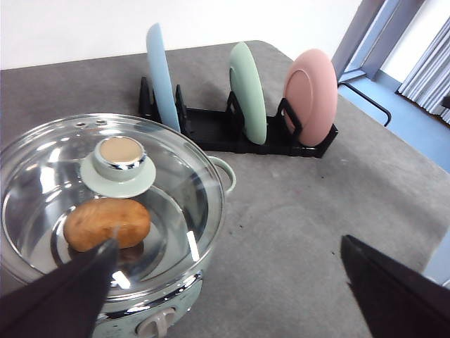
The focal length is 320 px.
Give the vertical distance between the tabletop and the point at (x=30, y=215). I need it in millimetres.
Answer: Approx. 80 mm
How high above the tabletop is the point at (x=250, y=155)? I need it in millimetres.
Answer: Approx. 0 mm
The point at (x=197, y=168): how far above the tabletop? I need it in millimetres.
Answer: Approx. 129 mm
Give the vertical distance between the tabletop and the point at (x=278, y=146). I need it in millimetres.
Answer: Approx. 22 mm
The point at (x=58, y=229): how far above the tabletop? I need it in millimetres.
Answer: Approx. 41 mm
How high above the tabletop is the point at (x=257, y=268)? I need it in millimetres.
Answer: Approx. 0 mm
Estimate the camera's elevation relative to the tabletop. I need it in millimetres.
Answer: Approx. 417 mm
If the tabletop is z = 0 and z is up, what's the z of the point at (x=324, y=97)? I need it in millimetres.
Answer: Approx. 163 mm
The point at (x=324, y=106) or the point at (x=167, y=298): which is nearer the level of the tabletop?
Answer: The point at (x=167, y=298)
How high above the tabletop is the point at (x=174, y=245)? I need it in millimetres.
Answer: Approx. 41 mm
